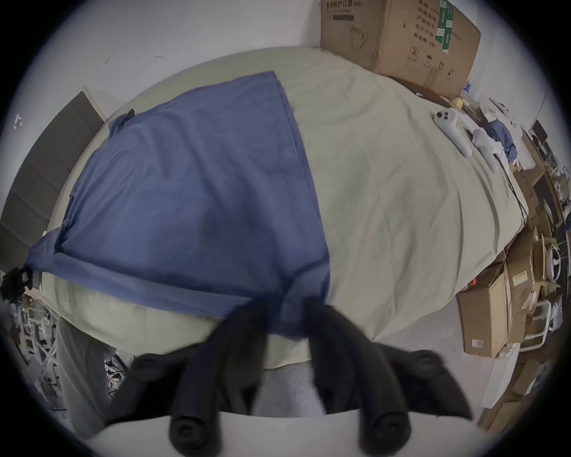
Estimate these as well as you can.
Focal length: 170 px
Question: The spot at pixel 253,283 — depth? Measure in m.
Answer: I'd estimate 0.120 meters.

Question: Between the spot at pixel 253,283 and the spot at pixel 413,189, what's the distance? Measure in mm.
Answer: About 193 millimeters apart.

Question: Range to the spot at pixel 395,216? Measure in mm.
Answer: Somewhere near 143 millimeters.

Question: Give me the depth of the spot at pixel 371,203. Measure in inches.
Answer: That's 5.9 inches.

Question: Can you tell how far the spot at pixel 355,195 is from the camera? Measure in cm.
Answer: Roughly 15.3 centimeters.

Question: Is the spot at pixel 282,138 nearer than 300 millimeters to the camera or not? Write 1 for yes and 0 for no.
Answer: 1

